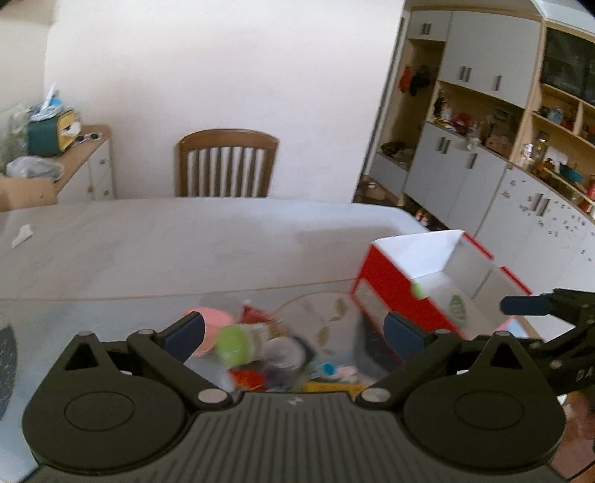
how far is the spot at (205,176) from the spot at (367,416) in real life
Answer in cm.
That's roughly 125.1 cm.
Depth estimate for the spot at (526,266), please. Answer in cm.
I'd say 149.0 cm.
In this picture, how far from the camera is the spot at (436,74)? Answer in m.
It's 2.317 m away.
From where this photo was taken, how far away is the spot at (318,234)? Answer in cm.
I'd say 58.7 cm.
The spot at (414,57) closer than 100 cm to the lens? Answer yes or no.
No.
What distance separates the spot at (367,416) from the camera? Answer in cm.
About 5.2 cm.
